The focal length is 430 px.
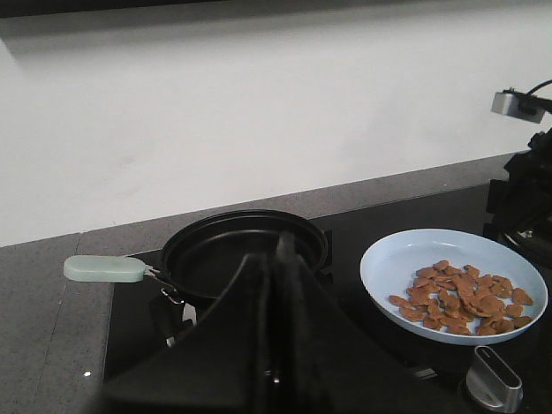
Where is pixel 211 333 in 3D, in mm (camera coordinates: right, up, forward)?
(-11, -21, 75)

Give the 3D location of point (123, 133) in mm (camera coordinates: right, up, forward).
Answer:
(-218, 105, 618)

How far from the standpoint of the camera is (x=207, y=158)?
67.0 cm

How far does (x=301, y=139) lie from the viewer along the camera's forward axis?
0.698m

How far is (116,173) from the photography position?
25.32 inches

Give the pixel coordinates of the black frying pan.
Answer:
[241, 250]

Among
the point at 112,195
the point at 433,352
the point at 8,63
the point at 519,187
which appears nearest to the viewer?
the point at 433,352

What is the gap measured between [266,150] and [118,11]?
28.3cm

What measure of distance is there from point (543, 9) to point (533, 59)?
82mm

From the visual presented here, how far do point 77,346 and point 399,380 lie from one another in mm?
472

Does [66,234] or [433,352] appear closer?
[433,352]

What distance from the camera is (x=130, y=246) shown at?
2.053 feet

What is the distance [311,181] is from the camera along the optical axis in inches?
29.23

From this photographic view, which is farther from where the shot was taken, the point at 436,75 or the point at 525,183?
the point at 436,75

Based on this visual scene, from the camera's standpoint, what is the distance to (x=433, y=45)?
68.3 centimetres

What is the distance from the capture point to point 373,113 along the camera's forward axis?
2.333 ft

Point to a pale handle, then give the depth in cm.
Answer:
(106,269), 36.5 cm

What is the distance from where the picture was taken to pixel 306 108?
0.674m
